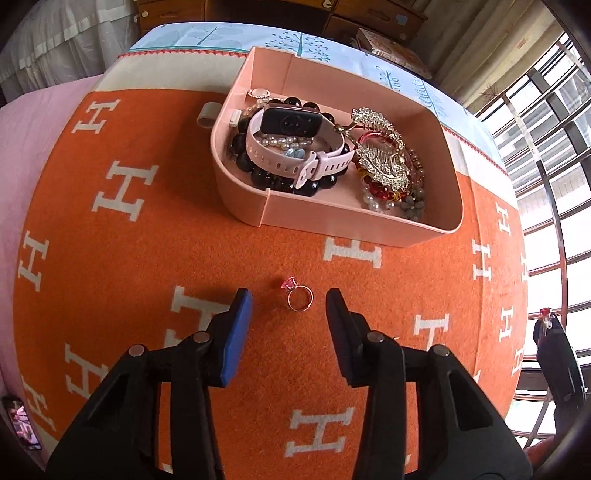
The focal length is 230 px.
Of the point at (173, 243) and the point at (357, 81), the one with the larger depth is the point at (357, 81).
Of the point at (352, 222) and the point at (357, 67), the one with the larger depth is the point at (357, 67).
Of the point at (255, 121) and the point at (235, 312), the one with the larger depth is the point at (255, 121).
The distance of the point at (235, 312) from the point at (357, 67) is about 12.1 in.
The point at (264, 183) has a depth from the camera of 5.6 in.
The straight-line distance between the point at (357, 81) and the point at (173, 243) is 7.4 in.
